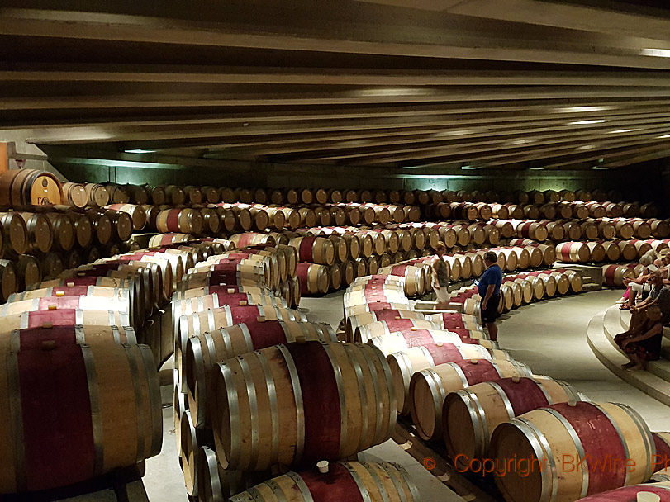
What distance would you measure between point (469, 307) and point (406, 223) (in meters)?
6.57

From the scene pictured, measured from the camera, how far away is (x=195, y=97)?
7270 mm

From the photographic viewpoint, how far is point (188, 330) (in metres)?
4.68

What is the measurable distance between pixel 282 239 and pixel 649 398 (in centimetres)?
785

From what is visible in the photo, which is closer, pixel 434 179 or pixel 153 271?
pixel 153 271

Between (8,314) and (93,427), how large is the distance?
7.01 ft

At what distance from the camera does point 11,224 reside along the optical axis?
24.3 ft

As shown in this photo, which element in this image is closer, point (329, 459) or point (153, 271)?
point (329, 459)

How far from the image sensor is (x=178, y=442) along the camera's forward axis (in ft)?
15.9

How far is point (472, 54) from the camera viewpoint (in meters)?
5.52

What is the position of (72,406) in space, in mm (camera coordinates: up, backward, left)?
(-715, -2724, 1205)

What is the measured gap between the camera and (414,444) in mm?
5234

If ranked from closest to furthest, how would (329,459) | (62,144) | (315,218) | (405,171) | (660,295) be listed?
(329,459)
(660,295)
(62,144)
(315,218)
(405,171)

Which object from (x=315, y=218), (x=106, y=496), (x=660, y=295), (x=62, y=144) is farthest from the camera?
(x=315, y=218)

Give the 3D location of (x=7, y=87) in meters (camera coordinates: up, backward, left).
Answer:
(1.90, -6.94, 3.81)

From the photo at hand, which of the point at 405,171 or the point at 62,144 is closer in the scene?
the point at 62,144

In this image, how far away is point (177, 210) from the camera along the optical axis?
38.5 feet

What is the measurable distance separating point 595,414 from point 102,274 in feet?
16.5

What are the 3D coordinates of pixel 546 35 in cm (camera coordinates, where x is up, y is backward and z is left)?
(205, -548, -201)

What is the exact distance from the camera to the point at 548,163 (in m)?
19.6

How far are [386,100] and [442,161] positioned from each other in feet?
33.4

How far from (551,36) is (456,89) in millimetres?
2280

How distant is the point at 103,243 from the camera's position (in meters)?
9.54
